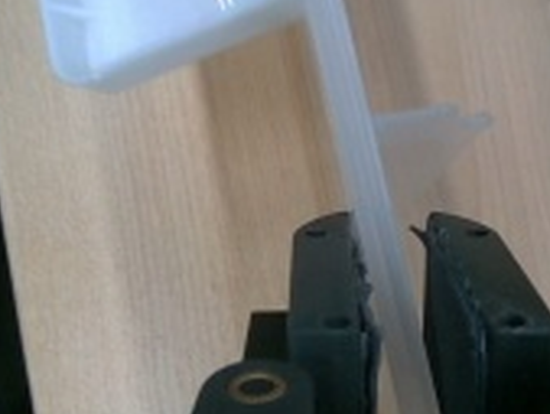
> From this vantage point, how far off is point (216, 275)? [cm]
It's about 18.8 cm away.
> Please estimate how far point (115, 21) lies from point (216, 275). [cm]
roughly 8.0 cm
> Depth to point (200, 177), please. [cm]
It's 19.3 cm away.
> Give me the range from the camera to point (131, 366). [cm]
That's 18.5 cm.
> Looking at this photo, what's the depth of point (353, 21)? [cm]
That's 19.7 cm.
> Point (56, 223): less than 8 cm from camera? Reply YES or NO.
NO
